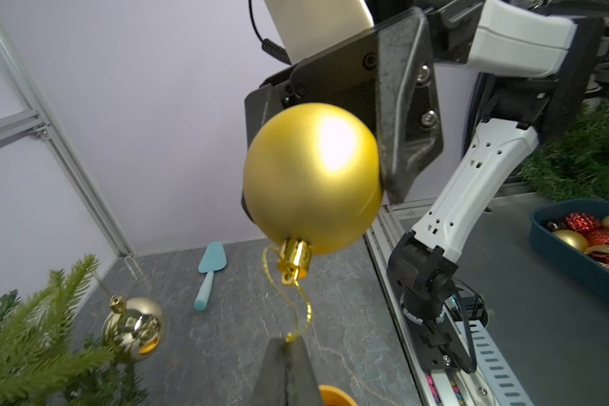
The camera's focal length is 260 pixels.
I need to know which is nearer the camera, the gold ball located at (312, 168) or the shiny gold bauble located at (135, 321).
gold ball

Hey, how wide's the gold ball located at (312, 168) (mm)?
48

